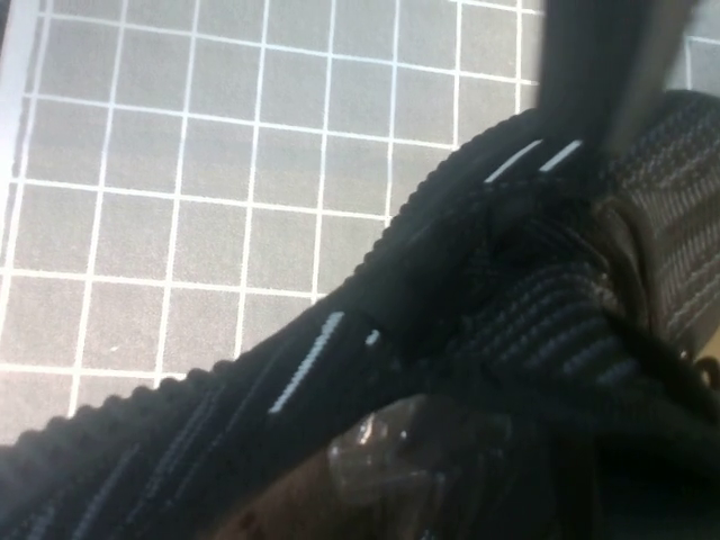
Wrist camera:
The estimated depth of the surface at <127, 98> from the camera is 0.370 metres.
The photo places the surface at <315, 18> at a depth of 0.401 metres.
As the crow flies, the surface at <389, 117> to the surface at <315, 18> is 0.073 metres.
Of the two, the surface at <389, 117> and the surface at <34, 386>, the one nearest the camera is the surface at <34, 386>.
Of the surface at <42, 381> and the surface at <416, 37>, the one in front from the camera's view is the surface at <42, 381>.
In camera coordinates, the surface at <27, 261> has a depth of 0.345 metres.
